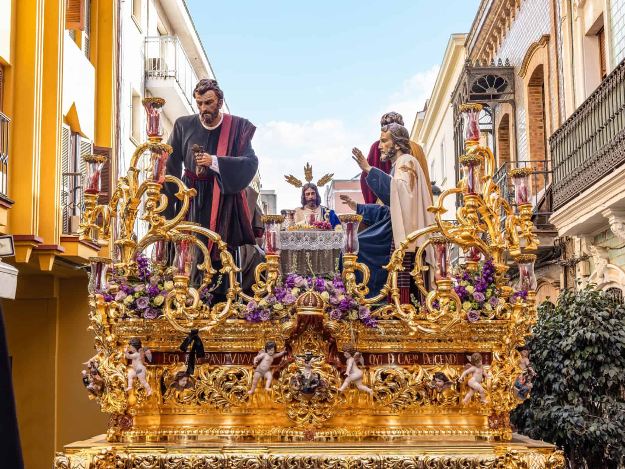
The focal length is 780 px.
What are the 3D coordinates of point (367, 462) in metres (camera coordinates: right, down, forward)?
(0.40, 1.67, 5.75)

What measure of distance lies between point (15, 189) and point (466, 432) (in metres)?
6.29

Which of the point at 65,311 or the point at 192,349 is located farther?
the point at 65,311

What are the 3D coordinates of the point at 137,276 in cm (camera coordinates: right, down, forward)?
(-141, 34, 631)

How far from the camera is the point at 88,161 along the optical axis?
20.6 feet

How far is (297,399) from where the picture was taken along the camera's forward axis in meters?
6.01

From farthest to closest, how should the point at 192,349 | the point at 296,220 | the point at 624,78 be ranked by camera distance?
the point at 624,78 → the point at 296,220 → the point at 192,349

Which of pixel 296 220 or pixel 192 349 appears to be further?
pixel 296 220

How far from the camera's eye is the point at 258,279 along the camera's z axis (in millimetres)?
6040

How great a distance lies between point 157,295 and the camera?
6.16m

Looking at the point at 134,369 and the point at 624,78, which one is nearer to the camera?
the point at 134,369

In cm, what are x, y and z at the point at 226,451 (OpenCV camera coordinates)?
(-64, 162, 585)

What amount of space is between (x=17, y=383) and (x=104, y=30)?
5943 mm

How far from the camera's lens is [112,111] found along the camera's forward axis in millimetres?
12945

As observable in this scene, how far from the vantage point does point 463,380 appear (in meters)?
6.08

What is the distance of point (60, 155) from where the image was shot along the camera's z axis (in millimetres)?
10515

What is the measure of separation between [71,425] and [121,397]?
24.0ft

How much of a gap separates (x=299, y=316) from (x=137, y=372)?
4.38ft

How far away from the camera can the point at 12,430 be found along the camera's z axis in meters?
1.77

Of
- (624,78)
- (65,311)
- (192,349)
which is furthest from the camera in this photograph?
(65,311)

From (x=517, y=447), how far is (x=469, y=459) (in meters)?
0.39

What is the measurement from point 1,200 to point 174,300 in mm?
3301

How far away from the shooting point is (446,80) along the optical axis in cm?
2013
